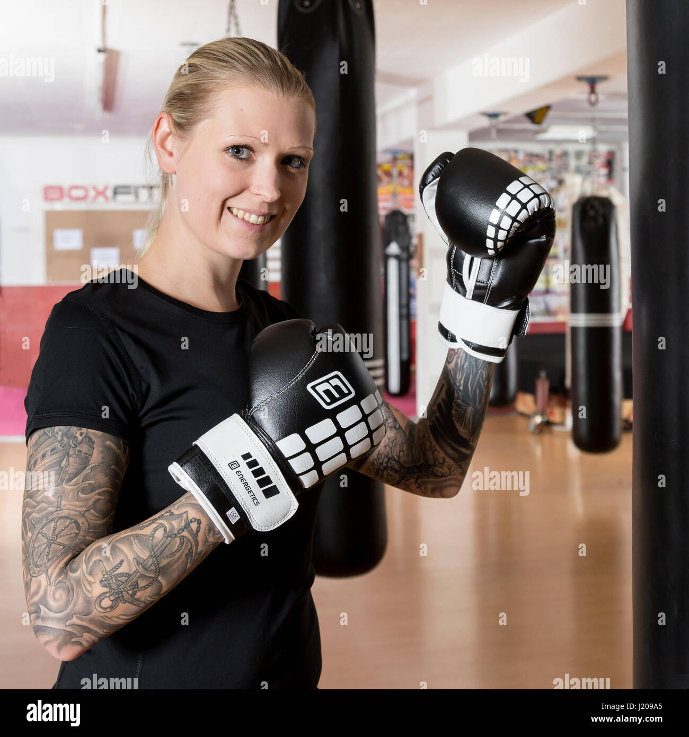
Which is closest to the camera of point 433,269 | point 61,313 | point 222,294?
point 61,313

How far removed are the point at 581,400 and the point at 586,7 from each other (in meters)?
2.01

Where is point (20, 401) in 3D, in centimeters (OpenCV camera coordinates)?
(-288, 30, 672)

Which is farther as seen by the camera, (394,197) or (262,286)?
(394,197)

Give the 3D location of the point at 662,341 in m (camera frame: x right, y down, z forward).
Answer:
(0.48, -0.04, 1.14)

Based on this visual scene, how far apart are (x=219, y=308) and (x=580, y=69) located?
3.51 metres

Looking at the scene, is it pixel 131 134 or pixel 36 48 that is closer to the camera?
pixel 36 48

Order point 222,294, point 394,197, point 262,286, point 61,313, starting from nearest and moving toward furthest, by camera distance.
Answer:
point 61,313 < point 222,294 < point 262,286 < point 394,197

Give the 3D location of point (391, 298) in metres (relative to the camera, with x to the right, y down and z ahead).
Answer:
(0.45, -0.67, 7.16)

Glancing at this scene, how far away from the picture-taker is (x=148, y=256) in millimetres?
1042

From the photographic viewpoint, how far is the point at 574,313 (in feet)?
14.3

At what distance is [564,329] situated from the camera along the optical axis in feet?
26.6

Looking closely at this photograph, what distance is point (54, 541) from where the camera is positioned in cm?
82

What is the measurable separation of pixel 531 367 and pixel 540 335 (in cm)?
61

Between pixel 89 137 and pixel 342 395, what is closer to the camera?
pixel 342 395

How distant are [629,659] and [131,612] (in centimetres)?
224

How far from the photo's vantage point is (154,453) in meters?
0.92

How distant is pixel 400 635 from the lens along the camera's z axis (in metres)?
2.74

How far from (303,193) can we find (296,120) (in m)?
0.11

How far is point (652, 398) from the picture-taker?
1.17 m

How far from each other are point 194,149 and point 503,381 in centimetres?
515

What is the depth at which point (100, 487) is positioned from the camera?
33.0 inches

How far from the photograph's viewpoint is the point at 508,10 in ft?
13.1
